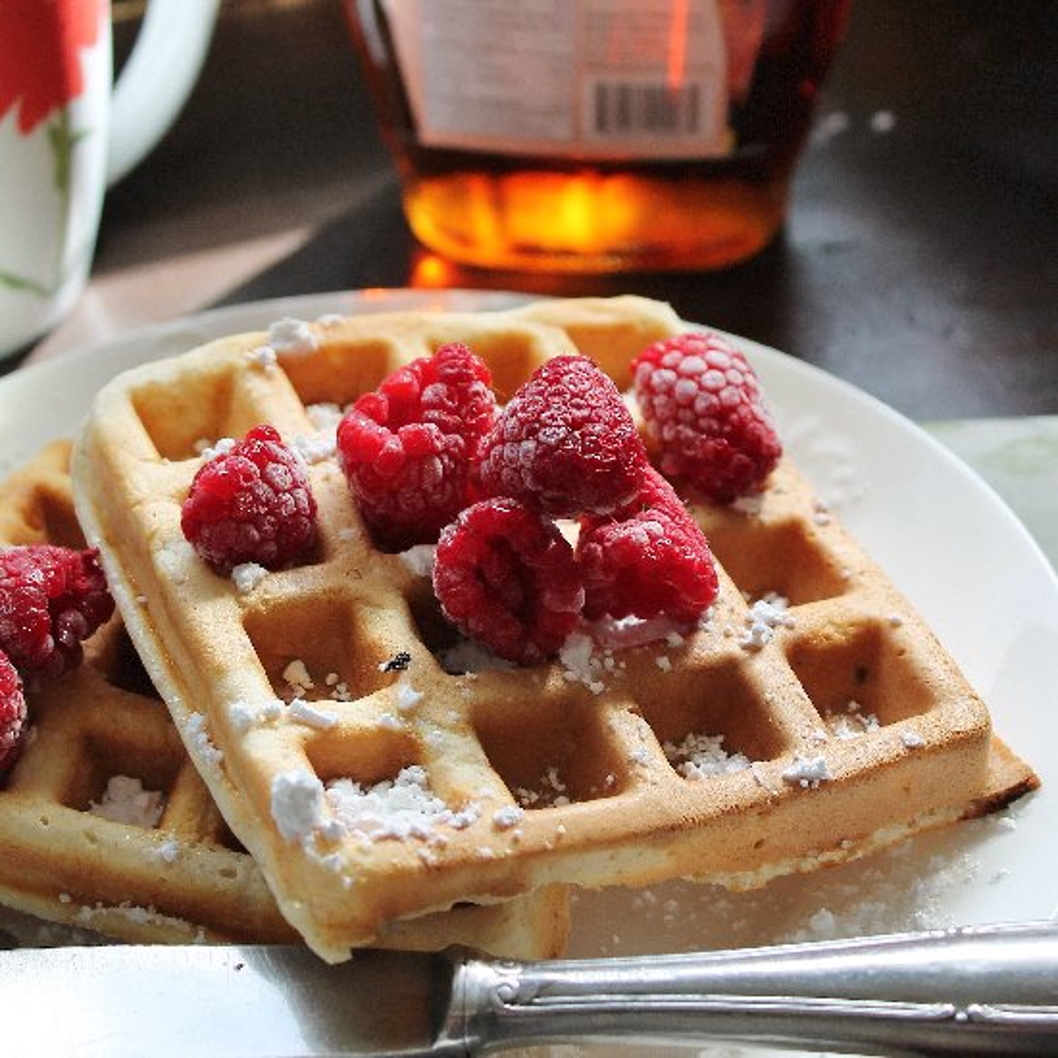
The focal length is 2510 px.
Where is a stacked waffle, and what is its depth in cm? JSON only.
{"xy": [541, 737], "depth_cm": 32.7}
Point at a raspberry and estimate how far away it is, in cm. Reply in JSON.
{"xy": [416, 445], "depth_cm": 33.1}
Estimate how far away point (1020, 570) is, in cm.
37.1
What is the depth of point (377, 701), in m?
0.320
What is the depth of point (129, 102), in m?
0.471
